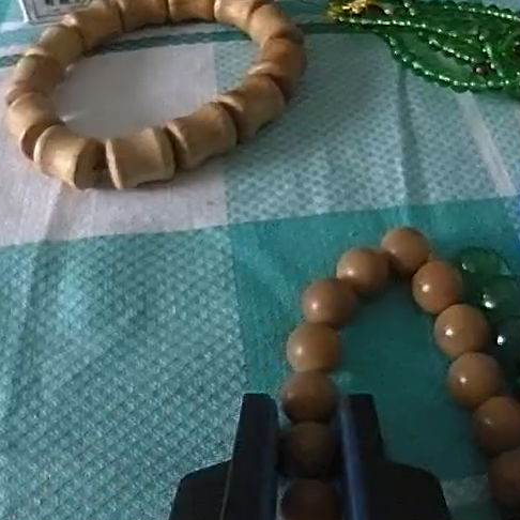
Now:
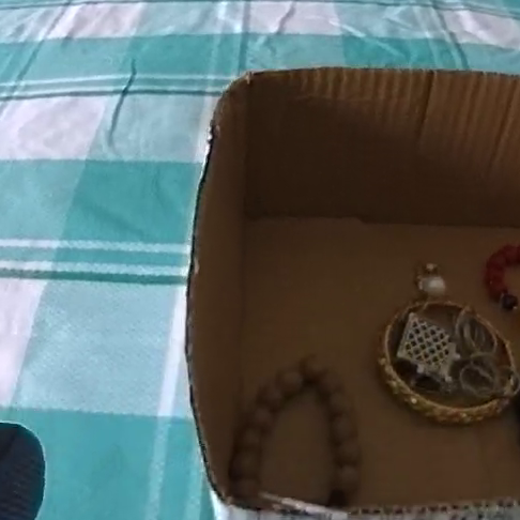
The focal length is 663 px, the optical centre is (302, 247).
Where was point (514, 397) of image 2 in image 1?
out of view
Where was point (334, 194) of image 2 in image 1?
out of view
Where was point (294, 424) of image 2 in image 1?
out of view
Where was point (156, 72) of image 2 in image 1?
out of view
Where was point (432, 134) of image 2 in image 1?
out of view
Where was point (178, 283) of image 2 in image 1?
out of view
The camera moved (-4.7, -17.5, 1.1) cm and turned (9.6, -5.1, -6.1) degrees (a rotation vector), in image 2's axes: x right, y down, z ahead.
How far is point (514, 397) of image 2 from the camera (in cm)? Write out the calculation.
Match in image 1: out of view, so can't triangulate
Depth by eye ≈ 27.5 cm
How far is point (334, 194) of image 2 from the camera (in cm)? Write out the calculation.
Match in image 1: out of view, so can't triangulate
Depth by eye ≈ 34.2 cm
